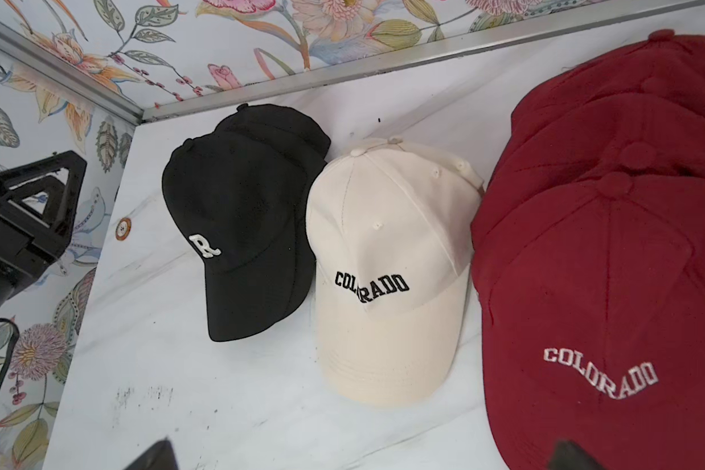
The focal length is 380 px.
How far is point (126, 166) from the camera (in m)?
0.72
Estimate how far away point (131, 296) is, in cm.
62.3
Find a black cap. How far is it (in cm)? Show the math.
Pixel: (240, 176)
Opposite edges: (229, 116), (293, 311)
Size in pixels = √((293 - 229)² + (311 - 116)²) = 205 px
True size ≈ 23.4 cm
Depth = focal length · true size / size in pixels = 380 · 23.4 / 205 = 43.4 cm
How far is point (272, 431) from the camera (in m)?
0.44
